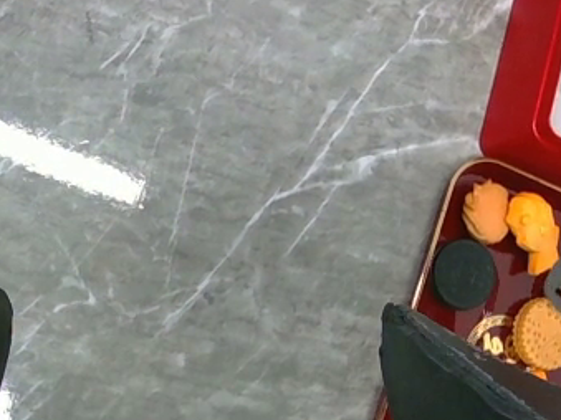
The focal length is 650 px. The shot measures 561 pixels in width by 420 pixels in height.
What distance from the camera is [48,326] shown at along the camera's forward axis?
0.362 metres

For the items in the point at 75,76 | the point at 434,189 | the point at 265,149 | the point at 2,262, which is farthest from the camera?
the point at 434,189

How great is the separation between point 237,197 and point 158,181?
50 millimetres

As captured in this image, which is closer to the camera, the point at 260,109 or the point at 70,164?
the point at 70,164

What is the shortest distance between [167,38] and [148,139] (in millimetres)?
65

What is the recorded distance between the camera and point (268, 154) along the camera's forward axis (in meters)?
0.414

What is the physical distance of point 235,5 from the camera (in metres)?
0.418

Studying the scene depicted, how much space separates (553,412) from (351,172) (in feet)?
1.136

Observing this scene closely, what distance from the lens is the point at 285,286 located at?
408mm

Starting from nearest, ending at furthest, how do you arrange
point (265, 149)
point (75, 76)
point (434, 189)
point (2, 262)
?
1. point (2, 262)
2. point (75, 76)
3. point (265, 149)
4. point (434, 189)

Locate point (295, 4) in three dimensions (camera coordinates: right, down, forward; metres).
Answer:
(0.009, -0.134, 0.431)

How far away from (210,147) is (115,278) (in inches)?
3.92

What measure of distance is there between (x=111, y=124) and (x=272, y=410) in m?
0.201

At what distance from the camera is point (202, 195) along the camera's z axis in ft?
1.305

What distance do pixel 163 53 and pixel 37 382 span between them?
0.211m

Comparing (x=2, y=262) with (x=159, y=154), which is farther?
(x=159, y=154)

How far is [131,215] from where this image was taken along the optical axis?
383 millimetres

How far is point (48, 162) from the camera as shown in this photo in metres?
0.372

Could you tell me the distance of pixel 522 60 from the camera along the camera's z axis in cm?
44.6

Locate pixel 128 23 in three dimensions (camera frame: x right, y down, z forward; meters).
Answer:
(-0.094, -0.114, 0.396)

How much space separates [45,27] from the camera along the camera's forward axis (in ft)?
1.247

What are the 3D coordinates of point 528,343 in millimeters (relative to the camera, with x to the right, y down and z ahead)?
(163, 88, 439)

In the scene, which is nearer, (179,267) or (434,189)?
(179,267)
